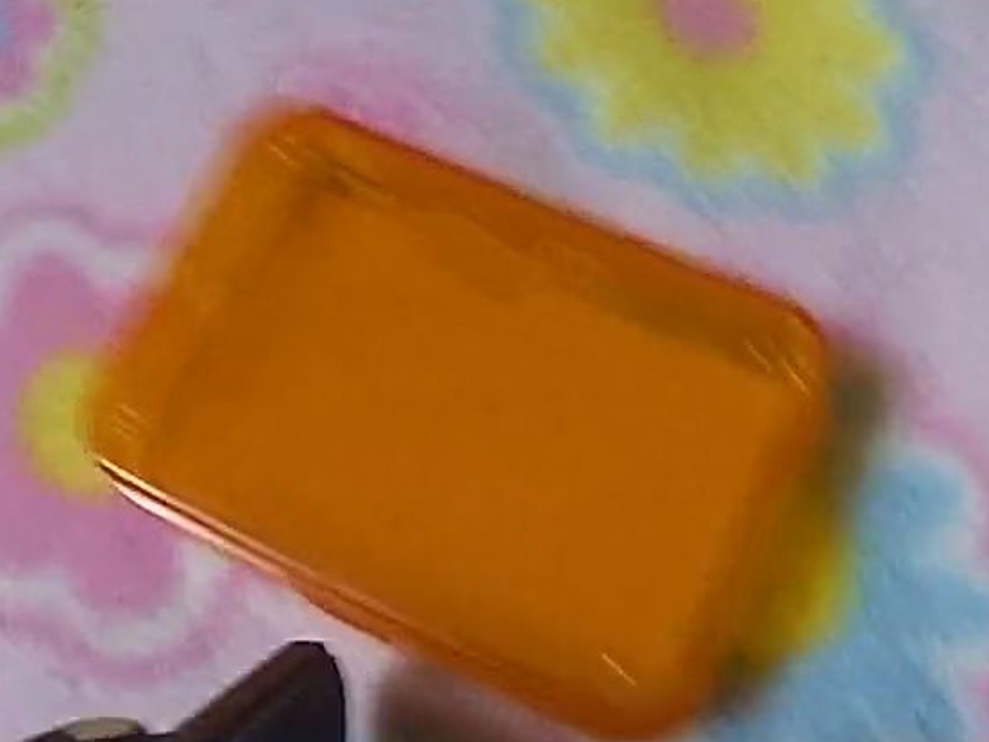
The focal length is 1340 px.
<question>Give me a length estimate for the orange translucent flat box at column 458, row 412.</question>
<answer>0.098 meters</answer>
<question>Could you tell me whether the orange translucent flat box at column 458, row 412 would fit into a gap 0.1 meters wide?</question>
<answer>yes</answer>
<question>I want to know how far the orange translucent flat box at column 458, row 412 is from the camera.</question>
<answer>0.171 meters</answer>
